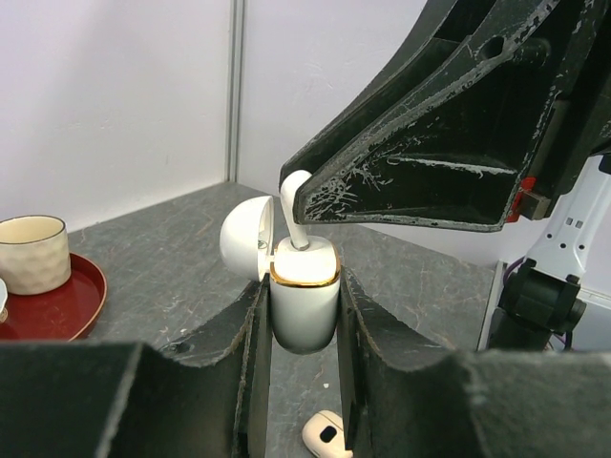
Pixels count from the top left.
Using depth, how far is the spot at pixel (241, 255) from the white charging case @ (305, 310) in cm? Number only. 2.9
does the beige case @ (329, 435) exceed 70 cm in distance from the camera no
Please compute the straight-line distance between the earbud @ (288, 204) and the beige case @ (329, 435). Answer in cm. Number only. 31.7
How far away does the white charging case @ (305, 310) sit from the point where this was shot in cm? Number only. 12.2
